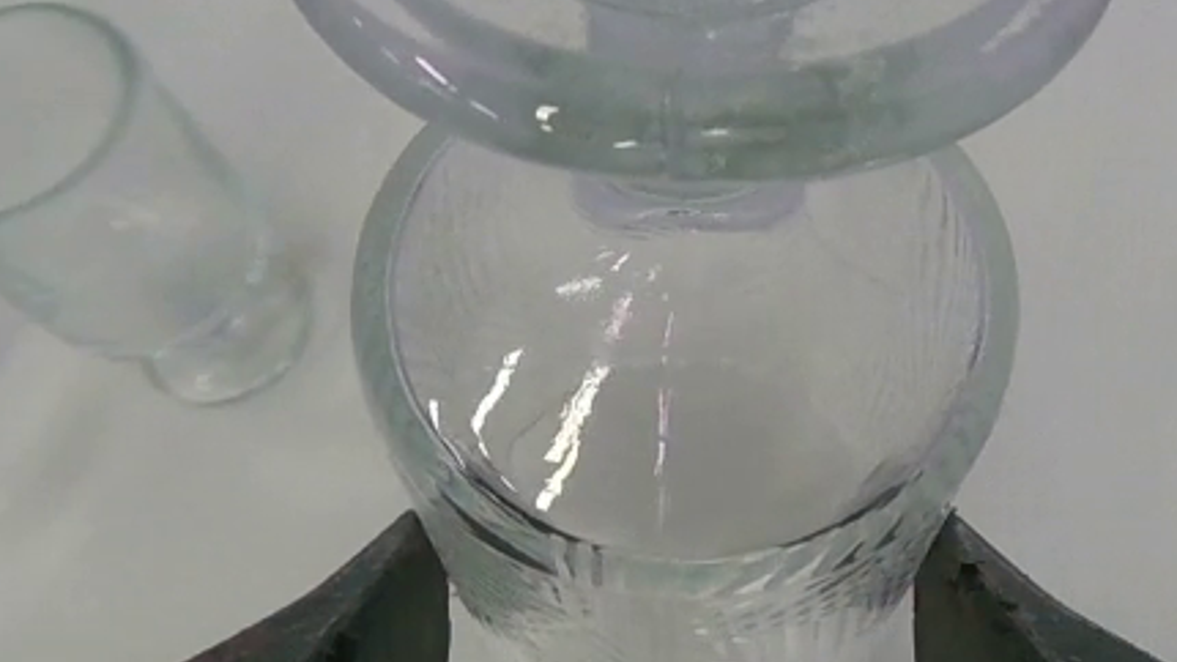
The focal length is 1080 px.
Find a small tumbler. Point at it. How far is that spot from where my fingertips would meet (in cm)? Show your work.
Where the fingertips would meet: pixel (695, 543), depth ≈ 14.9 cm
Small tumbler: pixel (26, 143), depth ≈ 28.5 cm
Ahead = object depth - fingertip depth = 28.5 - 14.9 = 13.6 cm
Right of the fingertips ≈ -18.3 cm
Down from the fingertips ≈ -8.8 cm
Distance = √(ahead² + right² + down²) = √(13.6² + (-18.3)² + (-8.8)²) = 24.4 cm
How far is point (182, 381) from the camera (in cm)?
33.3
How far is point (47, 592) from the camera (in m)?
0.32
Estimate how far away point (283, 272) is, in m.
0.34
